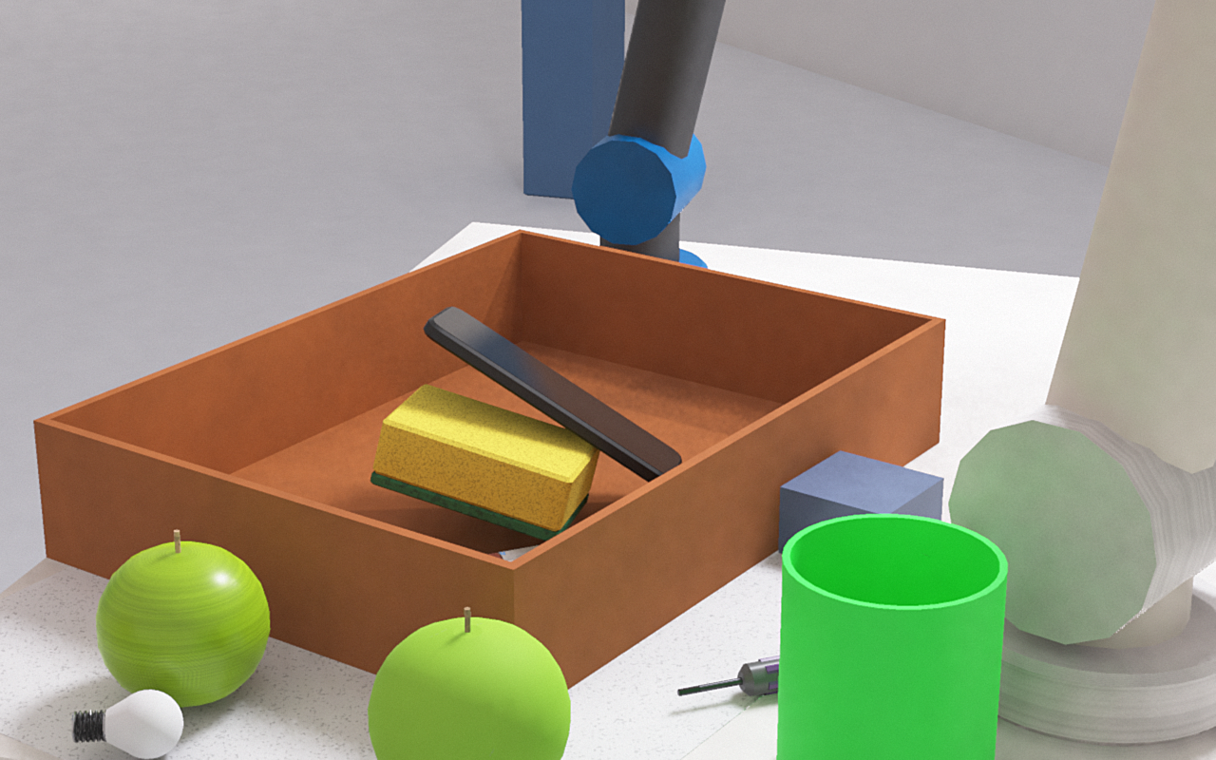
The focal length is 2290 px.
[request] Depth ordering question: the spot at (x=894, y=250) in front of the bulb at pixel (x=133, y=725) relative to the camera? Yes or no?
[reply] No
[request] Which of these is closer to the viewer: the mug at pixel (x=890, y=653) or the sponge at pixel (x=484, y=463)?
[reply] The mug
[request] Depth estimate for the spot at (x=152, y=757), please. I need it in cm. No need to be exact.
[reply] 97 cm
[request] what depth is the phone at pixel (x=551, y=393) at
I need it in cm. No need to be exact.
[reply] 117 cm
